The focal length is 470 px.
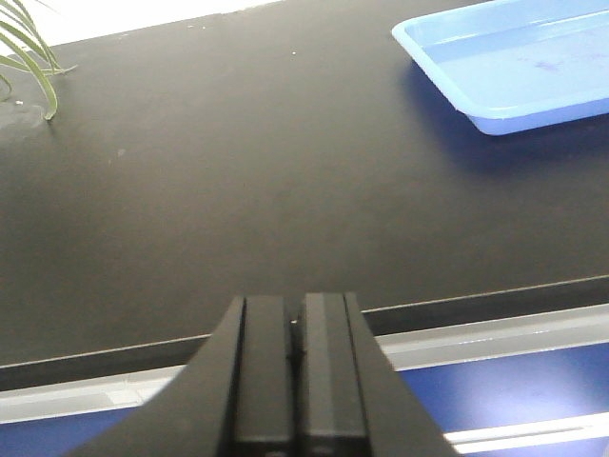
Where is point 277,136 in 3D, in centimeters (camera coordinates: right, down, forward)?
(-1.9, -6.9, 43.8)

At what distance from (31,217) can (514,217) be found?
1.270ft

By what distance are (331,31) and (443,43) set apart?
0.173m

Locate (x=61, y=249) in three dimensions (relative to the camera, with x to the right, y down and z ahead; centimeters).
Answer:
(-18.4, 3.2, 36.3)

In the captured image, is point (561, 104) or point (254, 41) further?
point (254, 41)

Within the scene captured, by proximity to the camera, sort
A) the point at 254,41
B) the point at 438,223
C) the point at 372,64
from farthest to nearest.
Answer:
1. the point at 254,41
2. the point at 372,64
3. the point at 438,223

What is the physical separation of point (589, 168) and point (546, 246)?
0.279 ft

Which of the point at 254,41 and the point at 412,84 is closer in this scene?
the point at 412,84

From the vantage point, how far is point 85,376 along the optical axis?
287 millimetres

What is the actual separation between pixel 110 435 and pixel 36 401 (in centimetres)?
35.5

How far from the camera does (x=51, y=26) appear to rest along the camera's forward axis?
0.852m

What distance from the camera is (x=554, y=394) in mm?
374

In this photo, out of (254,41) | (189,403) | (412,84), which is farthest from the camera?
(254,41)

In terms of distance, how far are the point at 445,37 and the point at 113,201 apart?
40.1cm

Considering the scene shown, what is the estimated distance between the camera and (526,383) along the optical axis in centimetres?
36.3

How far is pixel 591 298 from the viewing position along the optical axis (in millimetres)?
261

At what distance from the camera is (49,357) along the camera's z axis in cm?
28.1

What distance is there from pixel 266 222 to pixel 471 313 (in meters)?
0.152

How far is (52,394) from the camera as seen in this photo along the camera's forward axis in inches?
13.71

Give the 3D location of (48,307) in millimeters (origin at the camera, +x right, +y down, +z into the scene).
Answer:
(-169, 66, 315)

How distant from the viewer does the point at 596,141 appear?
0.342 m

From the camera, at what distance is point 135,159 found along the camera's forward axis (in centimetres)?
45.7

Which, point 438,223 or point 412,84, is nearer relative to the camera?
point 438,223
